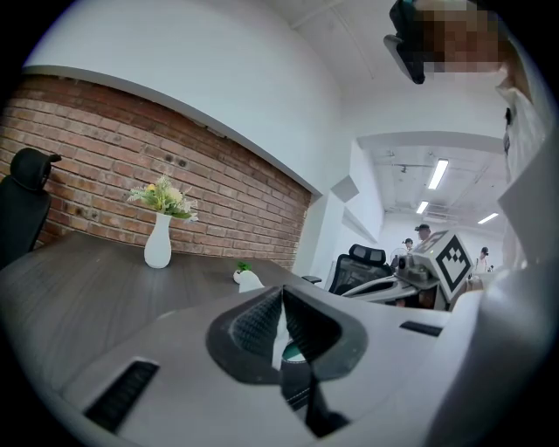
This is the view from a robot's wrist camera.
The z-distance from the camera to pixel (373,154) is 2397 mm.
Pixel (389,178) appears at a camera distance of 3030 mm.
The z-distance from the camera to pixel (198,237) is 647 mm.
